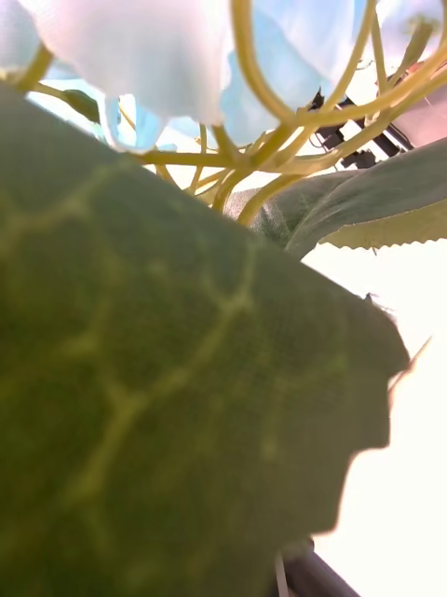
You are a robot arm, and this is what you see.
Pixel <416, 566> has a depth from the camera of 416 mm.
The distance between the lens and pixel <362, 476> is 563 mm.
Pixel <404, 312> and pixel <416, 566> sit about 404 mm from each other.
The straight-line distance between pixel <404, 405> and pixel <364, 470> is 121 mm.
